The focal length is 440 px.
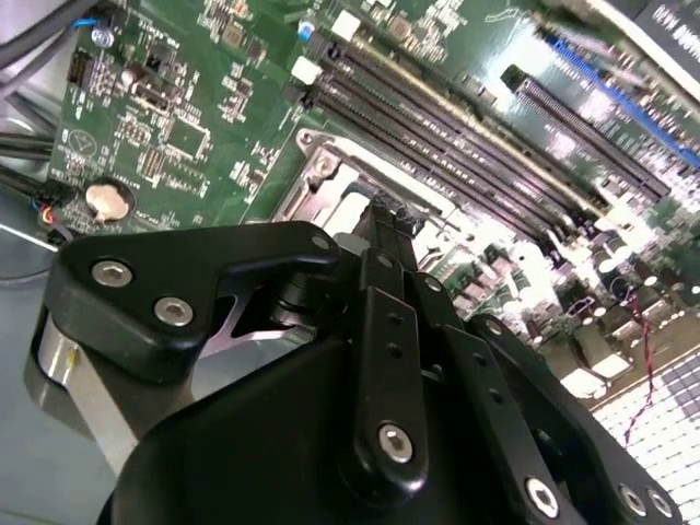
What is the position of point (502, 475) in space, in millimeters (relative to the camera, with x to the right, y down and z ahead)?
(23, 32, 65)

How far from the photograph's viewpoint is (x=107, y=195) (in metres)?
0.204

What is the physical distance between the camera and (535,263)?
0.228 metres

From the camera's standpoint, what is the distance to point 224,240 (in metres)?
0.095

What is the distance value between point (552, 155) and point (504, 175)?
22 millimetres

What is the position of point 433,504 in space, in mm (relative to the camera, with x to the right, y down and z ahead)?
(13, 36, 64)

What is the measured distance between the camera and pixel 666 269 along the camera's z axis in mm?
226

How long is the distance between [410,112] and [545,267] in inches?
4.45

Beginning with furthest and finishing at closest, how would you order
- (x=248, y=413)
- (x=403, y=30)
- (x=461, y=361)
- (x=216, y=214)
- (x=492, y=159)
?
(x=216, y=214) > (x=492, y=159) > (x=403, y=30) > (x=461, y=361) > (x=248, y=413)

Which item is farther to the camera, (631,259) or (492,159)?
(631,259)

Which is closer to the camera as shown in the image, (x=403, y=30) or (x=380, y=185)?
(x=403, y=30)

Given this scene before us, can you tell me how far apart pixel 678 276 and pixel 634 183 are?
0.236ft

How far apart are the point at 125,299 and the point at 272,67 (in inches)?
5.26

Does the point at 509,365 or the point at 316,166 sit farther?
the point at 316,166

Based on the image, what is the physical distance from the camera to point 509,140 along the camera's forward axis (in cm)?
18.7

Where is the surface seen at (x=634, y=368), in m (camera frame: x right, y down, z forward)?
(0.155, 0.058, 0.232)

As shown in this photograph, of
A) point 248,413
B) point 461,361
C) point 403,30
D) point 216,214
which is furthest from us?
point 216,214

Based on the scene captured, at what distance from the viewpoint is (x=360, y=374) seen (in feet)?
0.240

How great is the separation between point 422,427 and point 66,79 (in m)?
0.214

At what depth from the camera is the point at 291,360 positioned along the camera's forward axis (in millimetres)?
80

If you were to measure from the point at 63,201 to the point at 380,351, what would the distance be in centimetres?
19.2

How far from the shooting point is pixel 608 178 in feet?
0.644

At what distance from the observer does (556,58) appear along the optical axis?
167 mm
